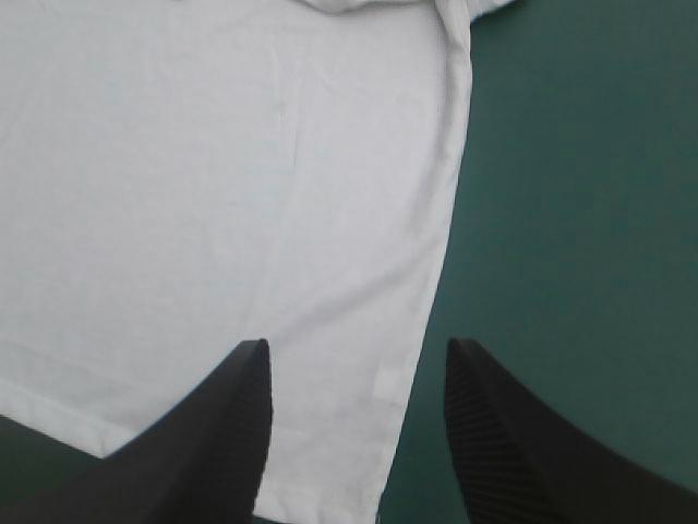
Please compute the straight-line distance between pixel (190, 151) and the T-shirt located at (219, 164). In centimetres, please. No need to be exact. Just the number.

3

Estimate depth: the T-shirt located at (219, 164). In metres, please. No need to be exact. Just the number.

0.43

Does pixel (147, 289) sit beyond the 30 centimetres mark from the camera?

Yes

